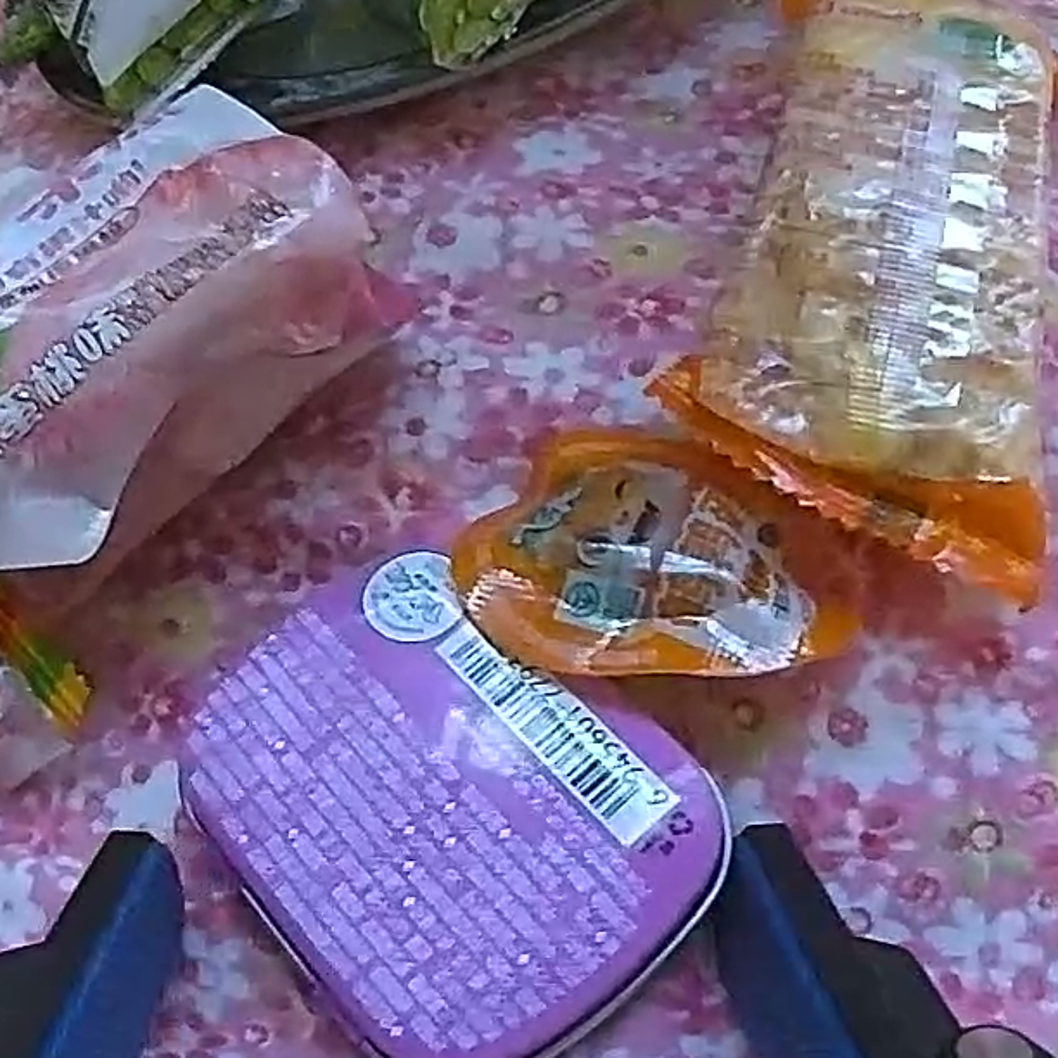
Prompt: real length of the orange round snack @ (638, 555), in m? Answer in JSON.
Response: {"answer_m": 0.047}

Prompt: For this image, determine the depth of the orange round snack @ (638, 555). (Unit: m) Answer in JSON.
Response: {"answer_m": 0.119}

Prompt: Find the distance between the orange round snack @ (638, 555) and the purple tin @ (474, 851). (Unit: m) Answer in JSON.
Response: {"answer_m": 0.038}

